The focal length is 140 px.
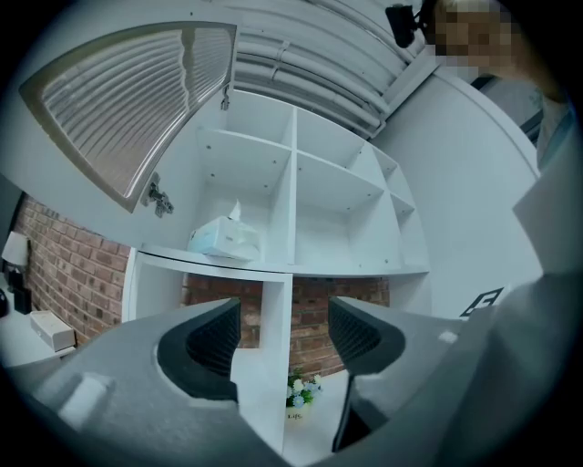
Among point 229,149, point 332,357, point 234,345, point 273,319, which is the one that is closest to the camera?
point 234,345

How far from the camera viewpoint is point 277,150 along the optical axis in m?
0.35

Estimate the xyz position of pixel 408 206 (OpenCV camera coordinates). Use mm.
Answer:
(600, -127, 556)

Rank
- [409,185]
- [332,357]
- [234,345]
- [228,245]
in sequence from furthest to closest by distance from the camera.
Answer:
[409,185] > [332,357] > [228,245] > [234,345]

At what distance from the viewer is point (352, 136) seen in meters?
0.56

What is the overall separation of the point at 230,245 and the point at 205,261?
0.05 metres

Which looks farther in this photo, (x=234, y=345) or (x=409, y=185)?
(x=409, y=185)

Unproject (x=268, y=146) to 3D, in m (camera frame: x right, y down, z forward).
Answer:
(-0.056, -0.234, 0.338)

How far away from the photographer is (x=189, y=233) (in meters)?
0.39

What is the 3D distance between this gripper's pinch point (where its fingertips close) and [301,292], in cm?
48.0

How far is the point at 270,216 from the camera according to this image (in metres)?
0.49

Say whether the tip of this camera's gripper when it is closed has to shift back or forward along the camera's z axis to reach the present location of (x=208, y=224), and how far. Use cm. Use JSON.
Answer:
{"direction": "forward", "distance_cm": 10.2}

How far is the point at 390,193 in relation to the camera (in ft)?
1.61

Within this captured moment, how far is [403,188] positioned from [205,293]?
1091 millimetres

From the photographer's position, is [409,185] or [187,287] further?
[409,185]

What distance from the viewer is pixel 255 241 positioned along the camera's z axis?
0.24m

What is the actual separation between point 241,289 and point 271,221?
0.900ft

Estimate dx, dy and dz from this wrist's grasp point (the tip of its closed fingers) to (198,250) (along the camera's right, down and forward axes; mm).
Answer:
(-162, -22, 97)

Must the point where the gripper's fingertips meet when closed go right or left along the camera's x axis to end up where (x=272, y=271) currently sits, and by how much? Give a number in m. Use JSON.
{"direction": "left", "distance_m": 0.036}

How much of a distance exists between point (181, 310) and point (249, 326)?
0.49 m

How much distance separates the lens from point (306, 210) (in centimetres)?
60.0

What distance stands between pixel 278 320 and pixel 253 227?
335 millimetres

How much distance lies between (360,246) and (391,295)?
39.3cm

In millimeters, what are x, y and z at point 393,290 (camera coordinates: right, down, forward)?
(578, 326, 621)

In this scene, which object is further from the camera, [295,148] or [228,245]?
[295,148]

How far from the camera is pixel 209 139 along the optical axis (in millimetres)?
303

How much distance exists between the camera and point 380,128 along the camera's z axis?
38.21 inches
